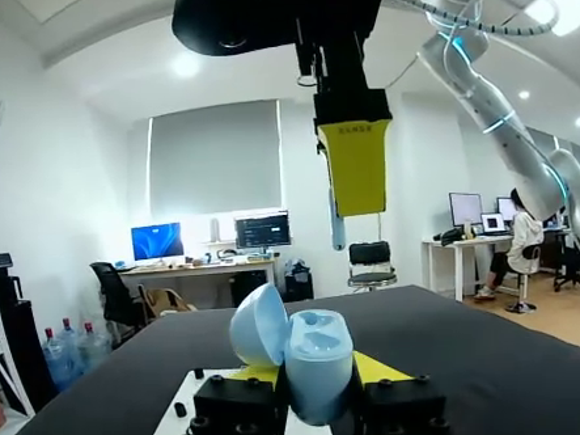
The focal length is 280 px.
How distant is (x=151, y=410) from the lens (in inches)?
8.41

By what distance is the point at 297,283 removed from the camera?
233.5 centimetres

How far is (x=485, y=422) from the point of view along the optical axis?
0.442 ft

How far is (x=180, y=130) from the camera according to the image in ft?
9.330

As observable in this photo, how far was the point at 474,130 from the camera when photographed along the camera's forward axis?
2695mm

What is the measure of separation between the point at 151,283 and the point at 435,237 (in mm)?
2714

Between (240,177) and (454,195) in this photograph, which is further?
(240,177)

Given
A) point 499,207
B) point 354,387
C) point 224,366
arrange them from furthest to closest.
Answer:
point 499,207 → point 224,366 → point 354,387

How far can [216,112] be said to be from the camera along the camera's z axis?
112.68 inches

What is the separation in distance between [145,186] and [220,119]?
109.6 cm

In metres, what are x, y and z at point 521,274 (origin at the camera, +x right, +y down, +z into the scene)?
(2.061, 0.448, 1.783)

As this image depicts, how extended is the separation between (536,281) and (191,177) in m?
4.257

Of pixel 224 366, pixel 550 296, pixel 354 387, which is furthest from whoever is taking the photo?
pixel 550 296

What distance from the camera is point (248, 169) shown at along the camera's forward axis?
278.6 cm

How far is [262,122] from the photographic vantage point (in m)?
2.847

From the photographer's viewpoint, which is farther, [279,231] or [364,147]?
[279,231]

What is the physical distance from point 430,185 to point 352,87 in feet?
9.461

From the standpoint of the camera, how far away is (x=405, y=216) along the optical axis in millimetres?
2674

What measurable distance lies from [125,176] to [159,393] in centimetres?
315.8

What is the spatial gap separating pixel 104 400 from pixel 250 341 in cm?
29.6

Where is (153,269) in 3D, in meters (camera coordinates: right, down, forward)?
(-1.185, 0.411, 2.149)

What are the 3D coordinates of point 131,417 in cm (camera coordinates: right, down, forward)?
(-17.5, 19.8, 19.6)

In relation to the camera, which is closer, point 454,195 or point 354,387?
point 354,387
